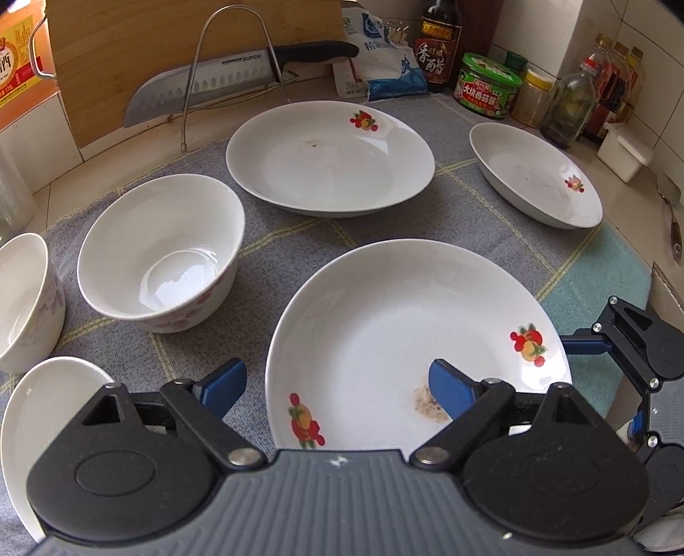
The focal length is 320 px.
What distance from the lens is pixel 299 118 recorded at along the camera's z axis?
306 millimetres

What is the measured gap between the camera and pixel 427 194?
0.283 meters

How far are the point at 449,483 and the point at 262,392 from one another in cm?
14.3

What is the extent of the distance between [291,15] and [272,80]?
0.316 feet

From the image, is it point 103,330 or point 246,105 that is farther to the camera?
point 246,105

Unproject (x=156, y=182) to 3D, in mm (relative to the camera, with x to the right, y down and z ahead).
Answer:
(-128, -73, 192)

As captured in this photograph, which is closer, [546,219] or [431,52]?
[546,219]

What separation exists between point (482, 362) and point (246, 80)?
365 mm

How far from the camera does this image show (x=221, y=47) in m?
0.260

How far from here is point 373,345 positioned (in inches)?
7.52

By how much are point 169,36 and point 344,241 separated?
0.952ft

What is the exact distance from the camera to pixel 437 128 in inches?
14.24

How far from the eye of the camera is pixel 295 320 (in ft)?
0.569

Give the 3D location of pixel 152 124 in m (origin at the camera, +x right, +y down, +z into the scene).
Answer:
(-0.245, -0.215, 0.332)

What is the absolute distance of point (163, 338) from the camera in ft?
0.617

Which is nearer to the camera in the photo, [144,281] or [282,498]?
[282,498]

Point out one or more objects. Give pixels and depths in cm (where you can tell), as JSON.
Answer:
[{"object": "flowered bowl", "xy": [157, 248], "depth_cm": 21.0}, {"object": "spoon", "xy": [673, 213]}, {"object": "checked cloth", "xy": [470, 223], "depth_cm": 26.8}, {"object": "knife", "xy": [222, 81], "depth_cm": 28.4}, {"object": "white fruit-patterned plate", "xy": [410, 324], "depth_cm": 20.0}, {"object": "white dish", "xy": [46, 410]}]

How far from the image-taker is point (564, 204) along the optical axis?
296 mm
